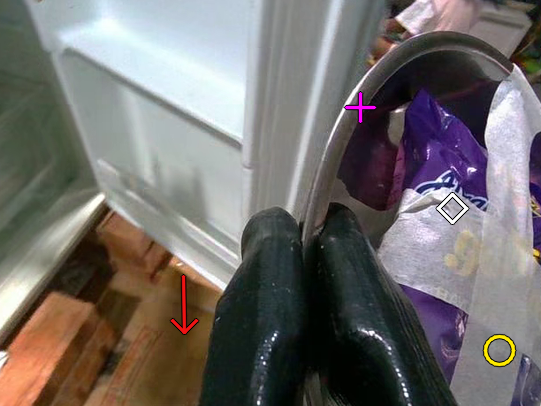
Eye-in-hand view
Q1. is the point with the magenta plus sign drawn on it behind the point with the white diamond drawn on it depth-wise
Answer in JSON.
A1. {"estimate": false}

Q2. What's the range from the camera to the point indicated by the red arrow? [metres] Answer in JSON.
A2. {"estimate_m": 0.851}

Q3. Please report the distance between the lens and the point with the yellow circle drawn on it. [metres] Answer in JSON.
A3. {"estimate_m": 0.113}

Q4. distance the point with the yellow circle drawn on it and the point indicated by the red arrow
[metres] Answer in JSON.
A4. {"estimate_m": 0.831}

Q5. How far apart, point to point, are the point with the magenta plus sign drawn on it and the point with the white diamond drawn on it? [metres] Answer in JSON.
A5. {"estimate_m": 0.052}

